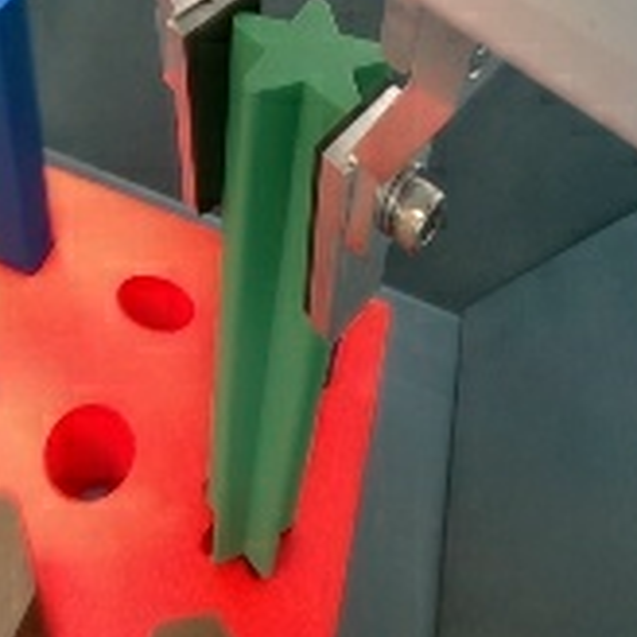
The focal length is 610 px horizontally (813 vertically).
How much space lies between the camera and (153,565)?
0.715 feet

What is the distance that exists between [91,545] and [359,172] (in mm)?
162

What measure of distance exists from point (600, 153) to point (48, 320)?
0.956 feet

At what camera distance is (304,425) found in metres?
0.18

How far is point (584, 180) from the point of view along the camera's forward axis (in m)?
0.35

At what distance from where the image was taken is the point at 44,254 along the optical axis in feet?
0.92

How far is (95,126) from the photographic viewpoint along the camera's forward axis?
389 mm

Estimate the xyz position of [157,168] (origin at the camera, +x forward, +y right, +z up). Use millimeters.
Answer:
(395, -107, 74)

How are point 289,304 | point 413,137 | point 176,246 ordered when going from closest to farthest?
1. point 413,137
2. point 289,304
3. point 176,246

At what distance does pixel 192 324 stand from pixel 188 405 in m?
0.04

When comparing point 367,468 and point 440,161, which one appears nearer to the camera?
point 367,468

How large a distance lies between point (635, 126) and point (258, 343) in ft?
0.37

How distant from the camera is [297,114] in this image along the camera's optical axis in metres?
0.13

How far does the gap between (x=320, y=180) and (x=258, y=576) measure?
145mm

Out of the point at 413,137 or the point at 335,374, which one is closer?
the point at 413,137

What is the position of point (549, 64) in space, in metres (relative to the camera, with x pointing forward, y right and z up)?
(0.074, 0.027, 0.022)

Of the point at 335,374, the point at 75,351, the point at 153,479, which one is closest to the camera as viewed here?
the point at 153,479

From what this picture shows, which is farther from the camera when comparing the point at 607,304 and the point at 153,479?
the point at 607,304

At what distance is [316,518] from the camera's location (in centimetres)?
24.4

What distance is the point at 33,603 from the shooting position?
0.16 meters

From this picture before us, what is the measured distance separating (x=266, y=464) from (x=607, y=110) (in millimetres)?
141

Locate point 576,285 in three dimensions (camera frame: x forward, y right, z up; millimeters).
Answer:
(342, 137, 13)

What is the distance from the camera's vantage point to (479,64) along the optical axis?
95 millimetres
